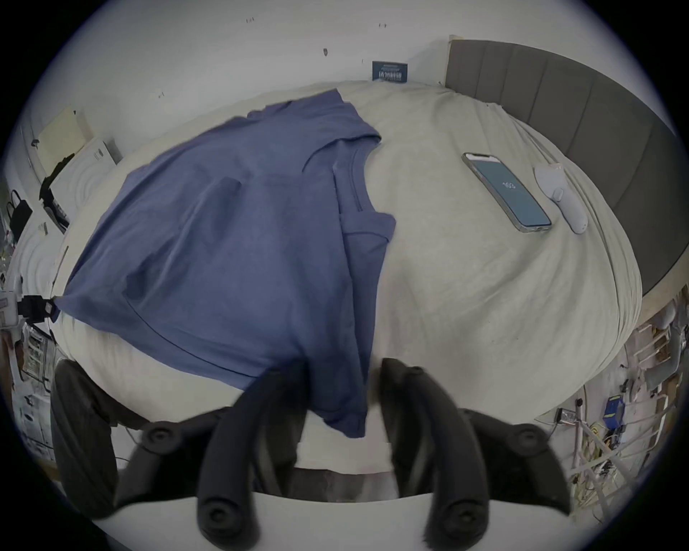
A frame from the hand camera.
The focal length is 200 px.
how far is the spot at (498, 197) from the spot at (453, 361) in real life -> 0.190 m
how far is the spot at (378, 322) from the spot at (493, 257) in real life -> 0.114 m
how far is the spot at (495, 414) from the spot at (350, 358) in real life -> 0.105 m
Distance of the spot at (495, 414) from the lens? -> 0.086 m
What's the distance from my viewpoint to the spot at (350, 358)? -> 0.110 m
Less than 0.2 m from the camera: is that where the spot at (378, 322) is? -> Yes
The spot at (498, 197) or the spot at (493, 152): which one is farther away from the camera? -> The spot at (493, 152)
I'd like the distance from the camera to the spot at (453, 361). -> 0.107 m
